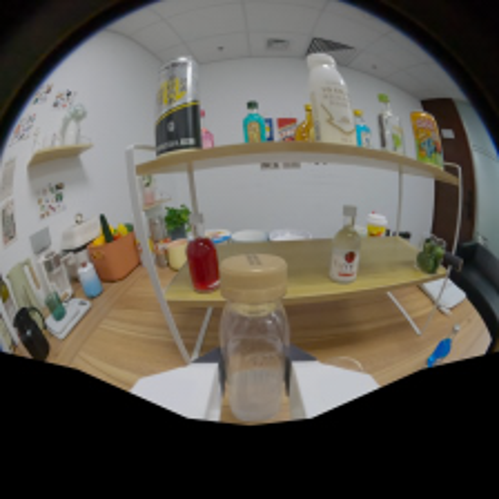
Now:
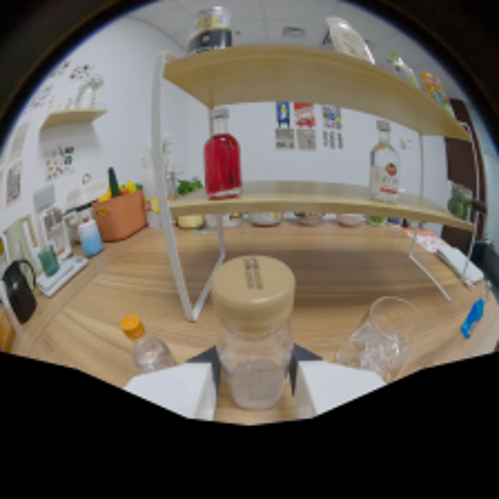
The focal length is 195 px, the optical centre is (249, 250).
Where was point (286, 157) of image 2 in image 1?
[271, 175]
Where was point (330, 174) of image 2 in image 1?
[315, 191]
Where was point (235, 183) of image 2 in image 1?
[214, 279]
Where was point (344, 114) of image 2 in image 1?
hidden
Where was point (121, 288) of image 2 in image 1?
[128, 336]
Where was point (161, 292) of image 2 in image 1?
[163, 341]
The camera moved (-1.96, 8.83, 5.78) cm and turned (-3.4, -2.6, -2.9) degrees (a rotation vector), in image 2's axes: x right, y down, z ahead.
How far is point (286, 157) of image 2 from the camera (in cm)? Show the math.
In image 1: (271, 175)
Lens distortion: too large to triangulate
Depth ≈ 177.0 cm
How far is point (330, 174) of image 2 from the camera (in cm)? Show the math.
In image 1: (315, 191)
Lens distortion: too large to triangulate
Depth ≈ 178.8 cm
